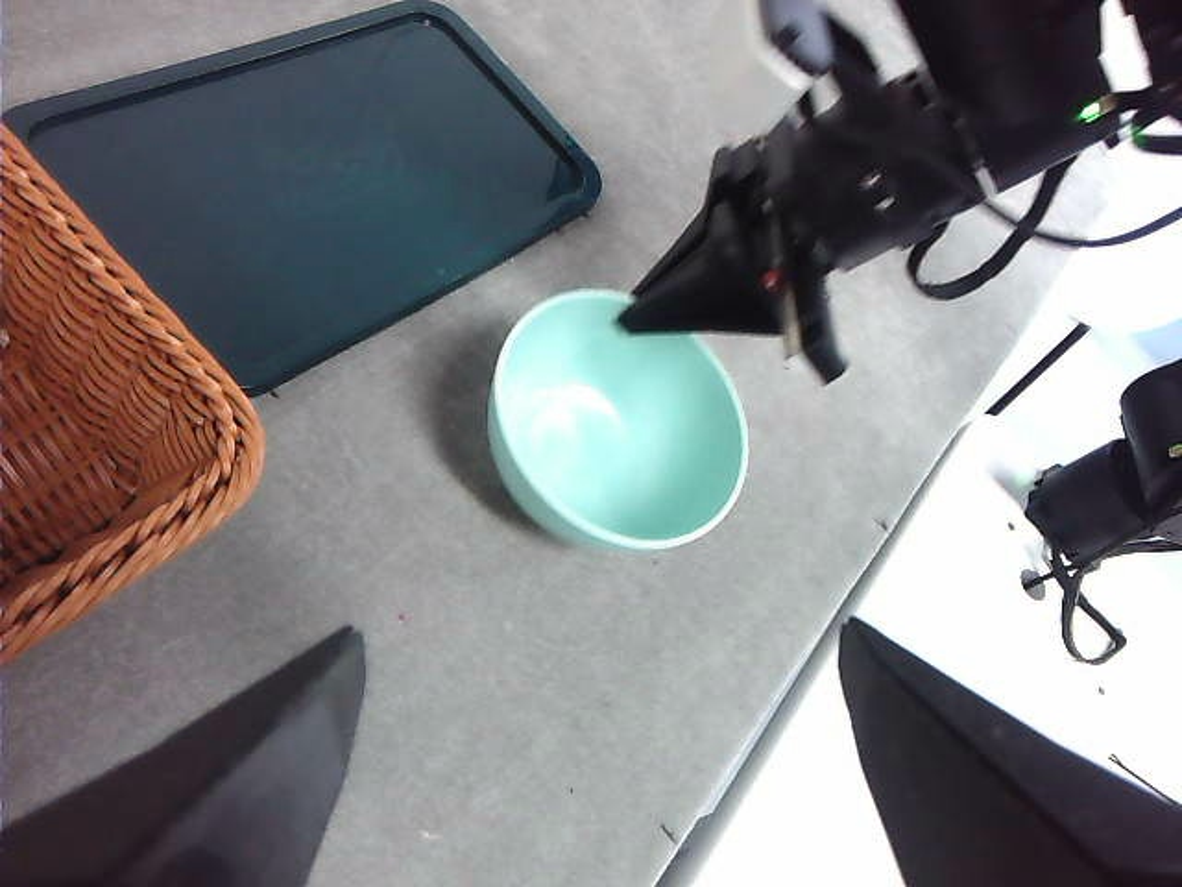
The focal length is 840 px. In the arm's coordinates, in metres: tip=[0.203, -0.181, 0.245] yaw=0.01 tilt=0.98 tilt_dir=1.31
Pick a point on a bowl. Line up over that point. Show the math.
Bowl: pixel (617, 429)
Going straight down, the gripper lands at: (381, 851)
Error right in the image ≈ 0.088 m
Error up in the image ≈ 0.192 m
Image right, in the arm's axes = (cos(yaw), sin(yaw)) = (cos(0.01), sin(0.01)) = (1.000, 0.010)
Image up, in the arm's axes = (-sin(yaw), cos(yaw)) = (-0.010, 1.000)
Move = error right × image right + error up × image up = 0.088 × (1.000, 0.010) + 0.192 × (-0.010, 1.000) = (0.086, 0.193) m
Target = tip + move = (0.203, -0.181) + (0.086, 0.193) = (0.289, 0.012) m
Length of the move = √(0.086² + 0.193²) = 0.211 m
Lined up already (within 0.02 m)? 0.211 ≥ 0.02, so no
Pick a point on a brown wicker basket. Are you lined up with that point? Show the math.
Brown wicker basket: pixel (130, 435)
Going straight down, the gripper lands at: (381, 851)
Error right in the image ≈ -0.112 m
Error up in the image ≈ 0.127 m
Image right, in the arm's axes = (cos(yaw), sin(yaw)) = (cos(0.01), sin(0.01)) = (1.000, 0.010)
Image up, in the arm's axes = (-sin(yaw), cos(yaw)) = (-0.010, 1.000)
Move = error right × image right + error up × image up = -0.112 × (1.000, 0.010) + 0.127 × (-0.010, 1.000) = (-0.113, 0.126) m
Target = tip + move = (0.203, -0.181) + (-0.113, 0.126) = (0.090, -0.055) m
Length of the move = √((-0.113)² + 0.126²) = 0.169 m
Lined up (within 0.02 m)? 0.169 ≥ 0.02, so no
